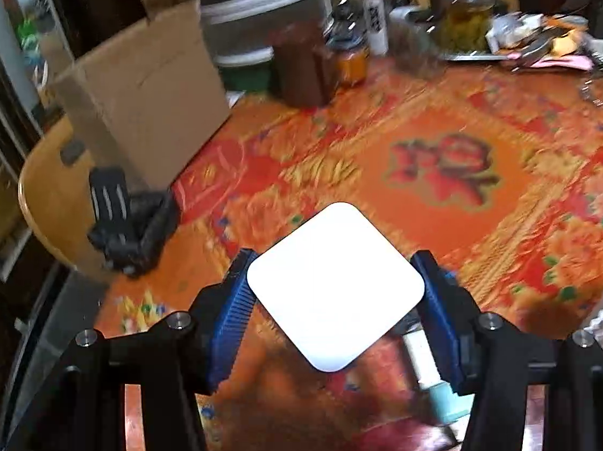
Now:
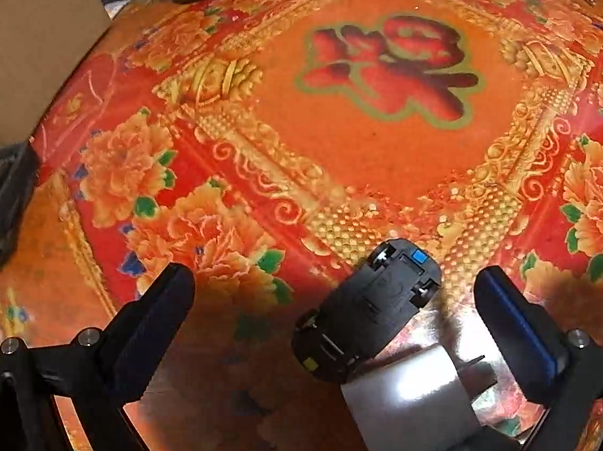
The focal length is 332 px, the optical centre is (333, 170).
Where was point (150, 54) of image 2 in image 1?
[273, 146]
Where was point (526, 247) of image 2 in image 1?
[517, 280]
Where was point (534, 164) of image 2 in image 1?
[529, 232]
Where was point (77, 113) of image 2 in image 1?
[213, 179]
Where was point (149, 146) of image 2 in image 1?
[282, 211]
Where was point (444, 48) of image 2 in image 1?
[479, 158]
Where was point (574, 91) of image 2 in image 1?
[567, 183]
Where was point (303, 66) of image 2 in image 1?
[387, 169]
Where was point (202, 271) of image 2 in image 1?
hidden
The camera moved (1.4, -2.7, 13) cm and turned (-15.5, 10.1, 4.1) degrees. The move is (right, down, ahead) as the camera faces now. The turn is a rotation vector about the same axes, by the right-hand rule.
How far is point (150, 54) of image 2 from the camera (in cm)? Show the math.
Match in image 1: (273, 146)
Lens distortion: too large to triangulate
Depth by eye ≈ 27.1 cm
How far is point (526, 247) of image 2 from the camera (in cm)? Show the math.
Match in image 1: (517, 280)
Lens distortion: too large to triangulate
Depth by eye ≈ 14.8 cm
